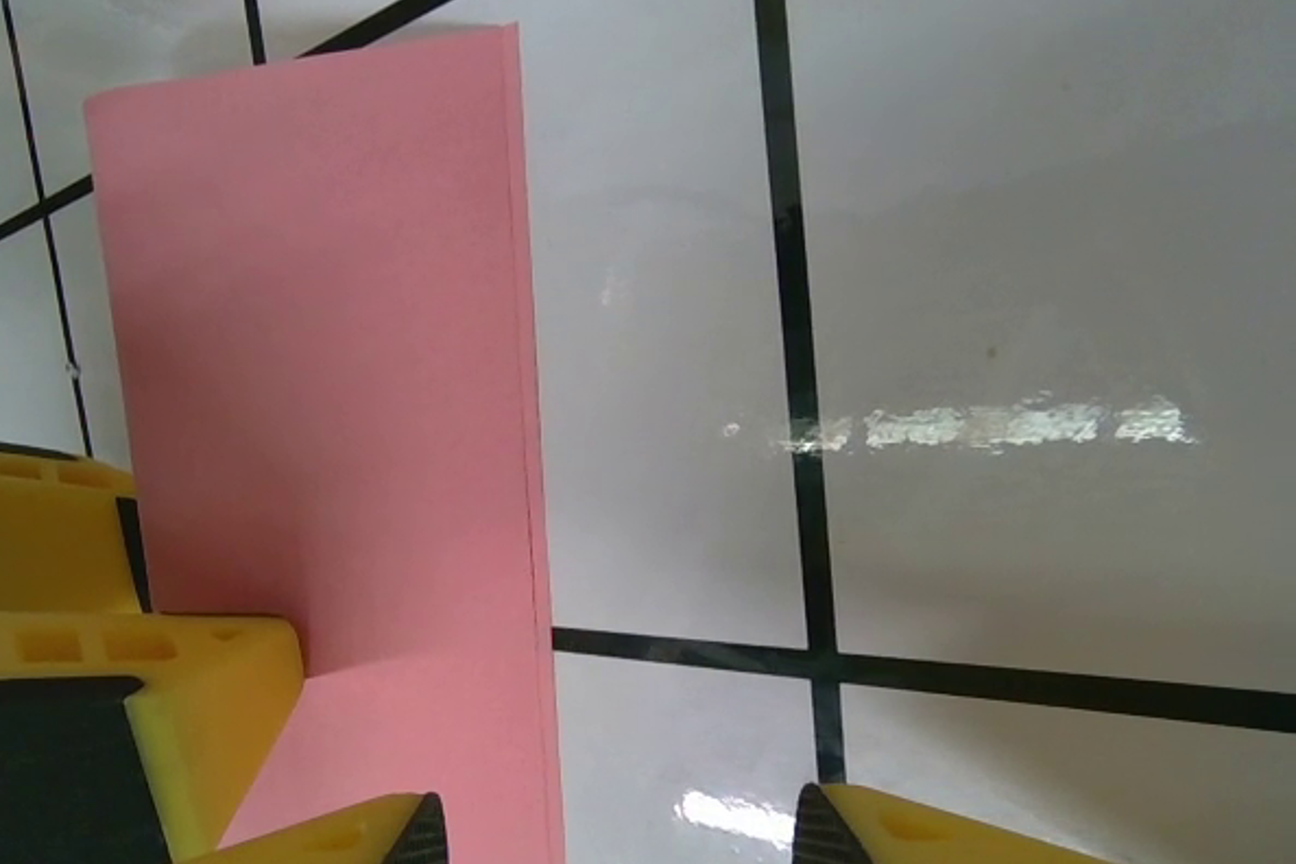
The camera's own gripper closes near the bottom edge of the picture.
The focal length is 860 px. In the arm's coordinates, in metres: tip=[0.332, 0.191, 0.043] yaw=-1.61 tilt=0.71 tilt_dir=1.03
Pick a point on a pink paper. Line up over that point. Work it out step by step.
Pink paper: pixel (313, 221)
Going straight down, the gripper lands at: (760, 734)
Offset right in the picture ≈ -0.082 m
Offset up in the picture ≈ 0.078 m
Picture right, in the arm's axes = (cos(yaw), sin(yaw)) = (cos(-1.61), sin(-1.61)) = (-0.039, -0.999)
Picture up, in the arm's axes = (-sin(yaw), cos(yaw)) = (0.999, -0.039)
Move = offset right * picture right + offset up * picture up = -0.082 * (-0.039, -0.999) + 0.078 * (0.999, -0.039) = (0.081, 0.079) m
Goal = tip + move = (0.332, 0.191) + (0.081, 0.079) = (0.413, 0.270) m
Distance to move = sqrt(0.081^2 + 0.079^2) = 0.113 m
Already lined up (within 0.02 m)? 0.113 >= 0.02, so no
